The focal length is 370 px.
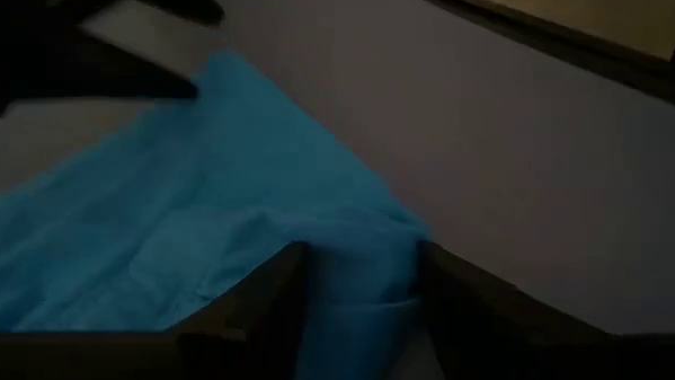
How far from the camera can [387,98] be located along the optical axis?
0.166 m

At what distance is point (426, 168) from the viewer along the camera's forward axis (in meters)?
0.138

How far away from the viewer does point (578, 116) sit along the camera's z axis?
13.1cm

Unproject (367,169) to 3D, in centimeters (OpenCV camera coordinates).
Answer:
(1.2, -0.8, 14.1)

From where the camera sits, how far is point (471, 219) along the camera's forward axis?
0.121m

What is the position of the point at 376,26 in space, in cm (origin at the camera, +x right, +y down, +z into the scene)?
(2.2, -8.9, 20.1)

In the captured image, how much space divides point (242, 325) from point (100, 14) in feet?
1.287

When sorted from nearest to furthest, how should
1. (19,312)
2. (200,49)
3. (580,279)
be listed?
(580,279) < (19,312) < (200,49)

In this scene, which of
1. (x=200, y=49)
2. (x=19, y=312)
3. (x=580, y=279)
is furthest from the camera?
(x=200, y=49)

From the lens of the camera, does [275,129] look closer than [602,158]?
No

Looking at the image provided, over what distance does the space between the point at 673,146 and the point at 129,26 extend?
0.362 metres

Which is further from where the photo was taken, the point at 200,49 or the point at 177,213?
the point at 200,49

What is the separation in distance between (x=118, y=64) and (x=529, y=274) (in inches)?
6.68

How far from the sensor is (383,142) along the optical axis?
0.498 ft

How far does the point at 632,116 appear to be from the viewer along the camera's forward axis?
4.89 inches

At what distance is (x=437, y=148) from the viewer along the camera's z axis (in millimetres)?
142

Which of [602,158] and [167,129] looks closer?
[602,158]

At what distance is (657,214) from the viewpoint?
105mm

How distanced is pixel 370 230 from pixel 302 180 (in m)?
0.041

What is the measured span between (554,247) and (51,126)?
30.3 centimetres

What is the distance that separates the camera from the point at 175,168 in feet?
0.545

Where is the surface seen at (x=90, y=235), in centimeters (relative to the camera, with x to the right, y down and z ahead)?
(-10.7, 2.0, 15.7)

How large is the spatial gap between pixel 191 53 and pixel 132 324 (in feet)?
0.610
